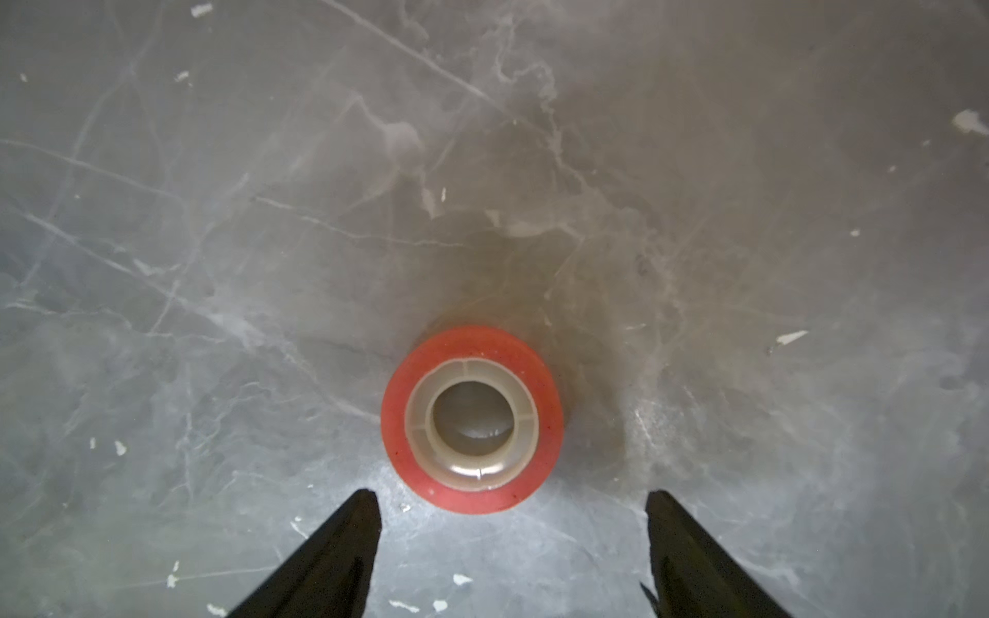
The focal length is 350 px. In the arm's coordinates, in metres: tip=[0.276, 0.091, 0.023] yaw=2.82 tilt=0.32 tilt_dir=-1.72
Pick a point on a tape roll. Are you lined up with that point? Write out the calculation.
Tape roll: pixel (469, 483)
Going straight down, the gripper lands at: (509, 475)
Gap right in the image ≈ -0.013 m
Gap up in the image ≈ -0.002 m
Image right, in the arm's axes = (cos(yaw), sin(yaw)) = (cos(2.82), sin(2.82)) = (-0.949, 0.316)
Image up, in the arm's axes = (-sin(yaw), cos(yaw)) = (-0.316, -0.949)
Move = gap right × image right + gap up × image up = -0.013 × (-0.949, 0.316) + (-0.002) × (-0.316, -0.949) = (0.013, -0.002) m
New position = tip + move = (0.276, 0.091) + (0.013, -0.002) = (0.289, 0.089) m
Distance to move = √(0.013² + (-0.002)²) = 0.013 m
Lined up (within 0.02 m)? 0.013 < 0.02, so yes
